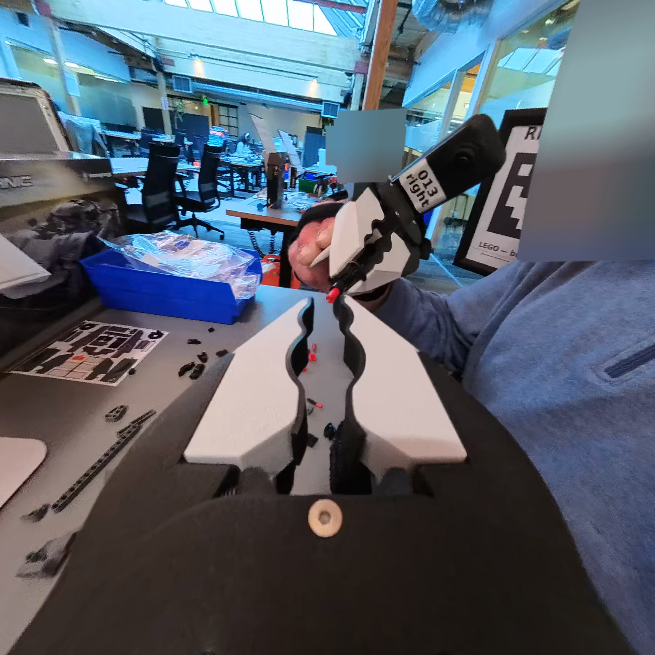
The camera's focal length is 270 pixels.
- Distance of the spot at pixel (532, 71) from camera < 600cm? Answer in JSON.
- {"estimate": true}
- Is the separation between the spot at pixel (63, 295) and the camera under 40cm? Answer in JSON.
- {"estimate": false}
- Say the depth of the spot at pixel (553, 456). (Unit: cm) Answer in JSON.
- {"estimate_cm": 23.7}
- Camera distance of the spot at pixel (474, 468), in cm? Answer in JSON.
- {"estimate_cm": 6.1}
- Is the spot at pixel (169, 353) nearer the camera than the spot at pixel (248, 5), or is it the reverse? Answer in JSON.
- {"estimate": "spot at pixel (169, 353)"}
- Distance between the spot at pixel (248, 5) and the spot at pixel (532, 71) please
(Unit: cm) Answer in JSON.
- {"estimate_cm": 503.9}
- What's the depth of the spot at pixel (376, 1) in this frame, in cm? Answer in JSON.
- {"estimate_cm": 368.9}
